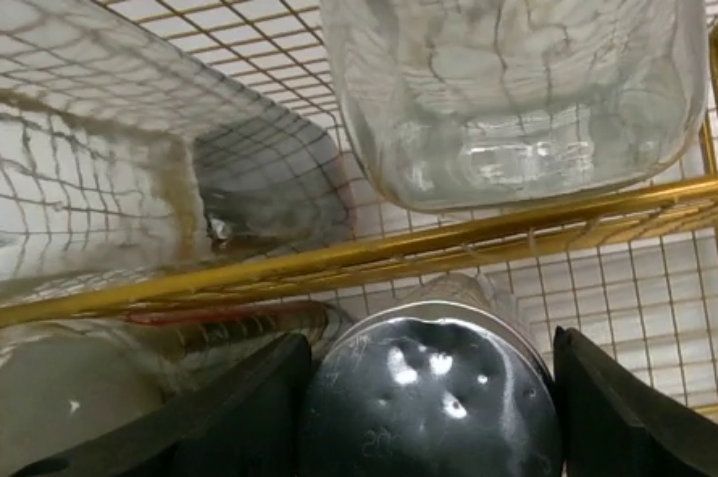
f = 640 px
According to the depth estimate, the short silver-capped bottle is 131 millimetres from the camera.
